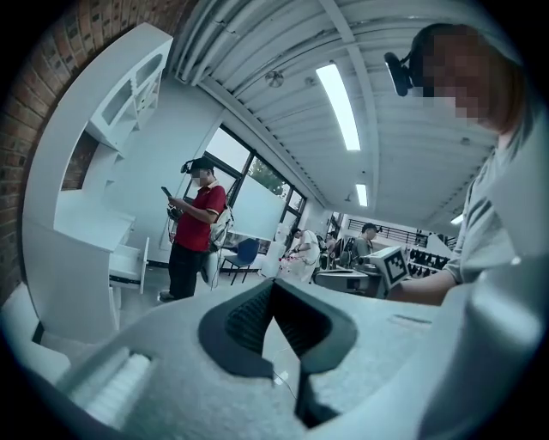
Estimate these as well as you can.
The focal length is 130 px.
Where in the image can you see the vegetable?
The camera can't see the vegetable from here.
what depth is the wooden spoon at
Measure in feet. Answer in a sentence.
I can't tell, because I don't see any wooden spoon.
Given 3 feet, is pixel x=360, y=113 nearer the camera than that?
no
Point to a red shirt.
x=196, y=228
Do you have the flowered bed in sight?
no
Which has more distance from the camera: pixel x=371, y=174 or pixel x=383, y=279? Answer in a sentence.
That would be pixel x=371, y=174.
